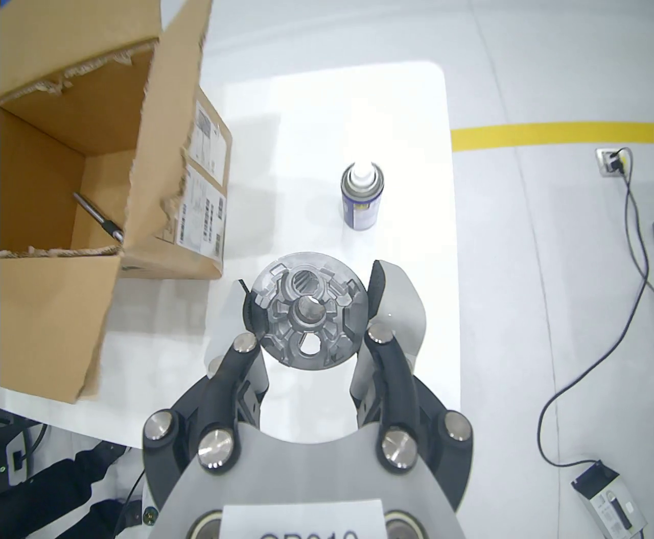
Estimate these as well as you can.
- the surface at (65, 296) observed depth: 203 millimetres.
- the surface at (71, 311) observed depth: 198 millimetres.
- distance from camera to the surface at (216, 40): 1241 millimetres.
